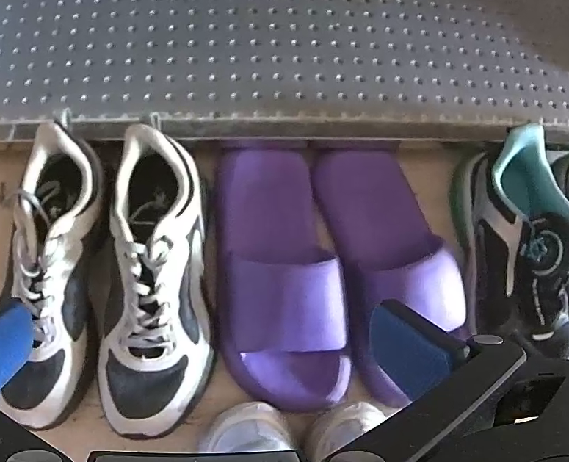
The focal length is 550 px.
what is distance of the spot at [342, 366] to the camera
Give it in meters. 0.439 meters
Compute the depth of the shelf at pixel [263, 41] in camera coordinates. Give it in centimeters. 49.6 centimeters
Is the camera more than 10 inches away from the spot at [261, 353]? yes
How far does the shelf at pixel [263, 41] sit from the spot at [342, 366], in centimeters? 30.1 centimeters
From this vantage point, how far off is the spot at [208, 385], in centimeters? 44.7 centimeters
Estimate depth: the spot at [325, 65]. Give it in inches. 19.5 inches
